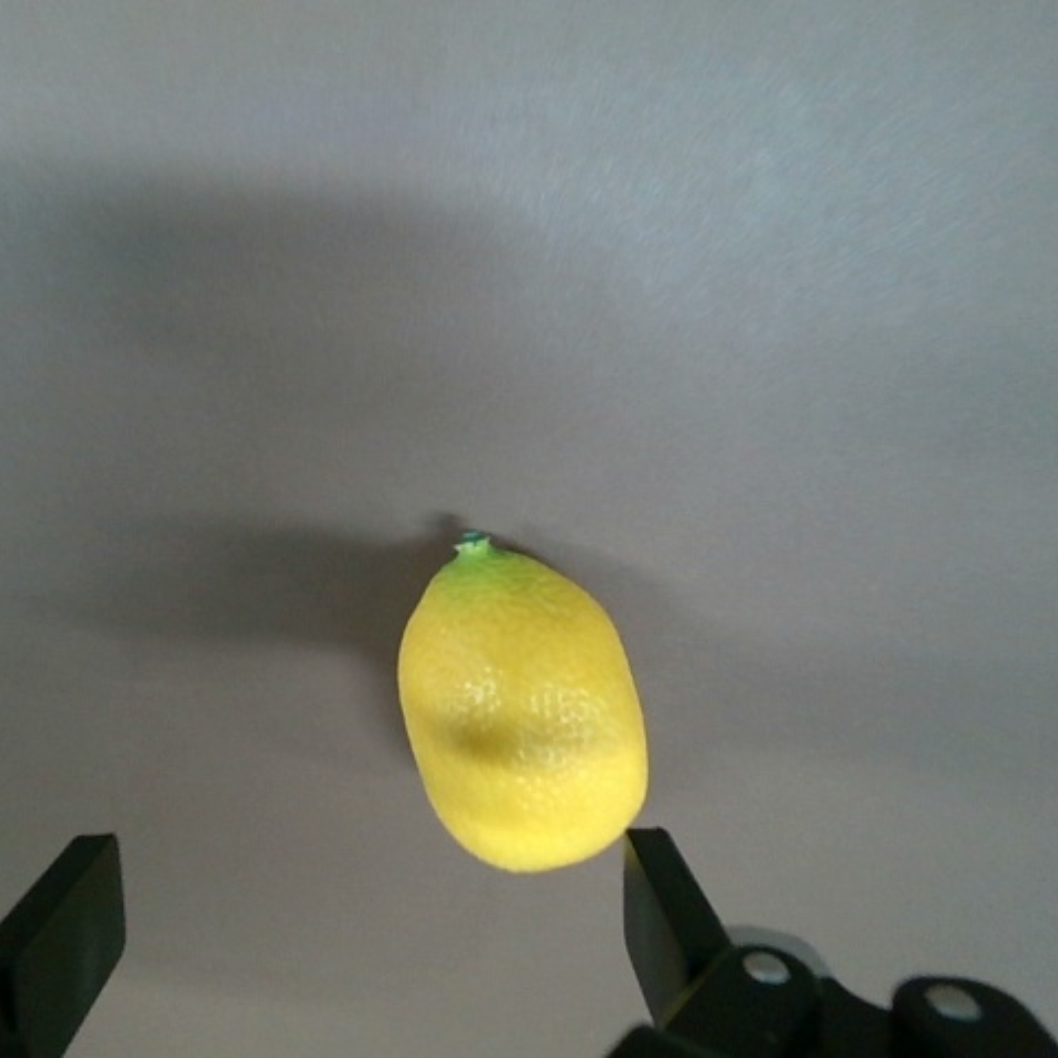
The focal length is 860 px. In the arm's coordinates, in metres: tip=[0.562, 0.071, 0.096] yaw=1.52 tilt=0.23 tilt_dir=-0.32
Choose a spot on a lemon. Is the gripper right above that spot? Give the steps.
Lemon: at (521, 706)
Where the gripper would land: (398, 702)
Error right in the picture ≈ 0.030 m
Error up in the picture ≈ 0.008 m
Picture right, in the arm's axes = (cos(yaw), sin(yaw)) = (cos(1.52), sin(1.52)) = (0.051, 0.999)
Picture up, in the arm's axes = (-sin(yaw), cos(yaw)) = (-0.999, 0.051)
Move = error right × picture right + error up × picture up = 0.030 × (0.051, 0.999) + 0.008 × (-0.999, 0.051) = (-0.006, 0.030) m
Goal = tip + move = (0.562, 0.071) + (-0.006, 0.030) = (0.556, 0.101) m
Length of the move = √((-0.006)² + 0.030²) = 0.031 m
Lined up (within 0.02 m)? 0.031 ≥ 0.02, so no
